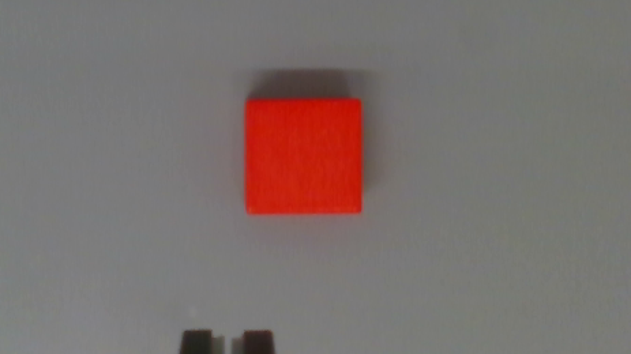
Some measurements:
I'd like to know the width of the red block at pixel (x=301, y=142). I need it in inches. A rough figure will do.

2 in.

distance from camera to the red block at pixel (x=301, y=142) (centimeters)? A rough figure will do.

32 cm.

